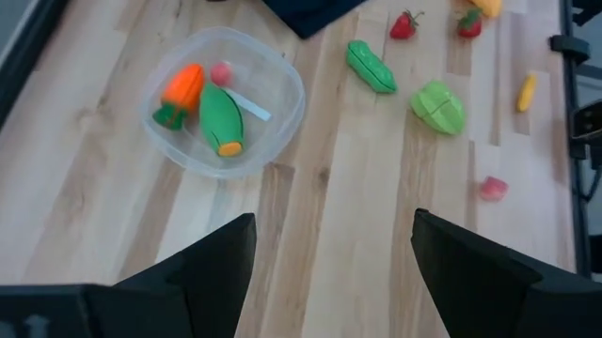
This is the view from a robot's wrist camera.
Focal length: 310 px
Taken left-right from the claw, the carrot at 181,91 is located 15.5 cm to the left.
The approach-axis offset between the TCP and the carrot at 181,91 is 27.0 cm.
In the end effector frame, the vertical misalignment between the approach axis and the carrot at 181,91 is 2.3 cm up.
